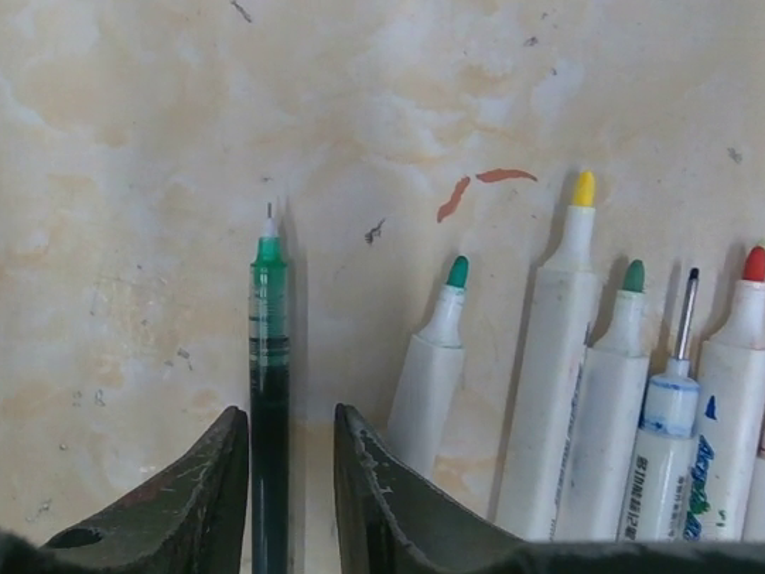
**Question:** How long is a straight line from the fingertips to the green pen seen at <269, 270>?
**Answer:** Roughly 36 mm.

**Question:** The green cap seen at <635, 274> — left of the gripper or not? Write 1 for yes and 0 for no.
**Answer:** 0

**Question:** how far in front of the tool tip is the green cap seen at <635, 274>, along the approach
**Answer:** Still 11 mm.

